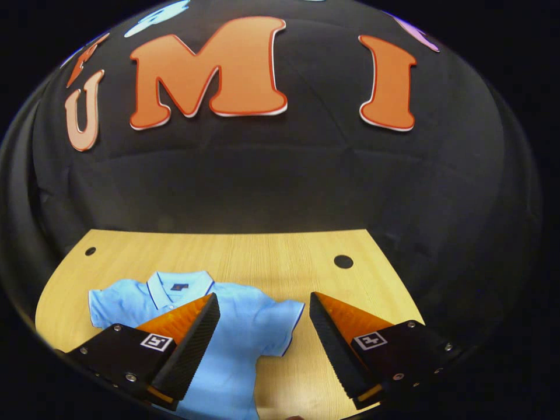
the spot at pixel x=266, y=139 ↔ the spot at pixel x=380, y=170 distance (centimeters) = 28.6
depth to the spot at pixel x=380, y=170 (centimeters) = 41.2
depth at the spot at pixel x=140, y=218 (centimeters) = 47.9
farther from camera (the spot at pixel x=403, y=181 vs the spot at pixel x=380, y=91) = spot at pixel x=403, y=181
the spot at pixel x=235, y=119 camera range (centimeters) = 32.9
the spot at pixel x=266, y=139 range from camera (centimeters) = 36.4
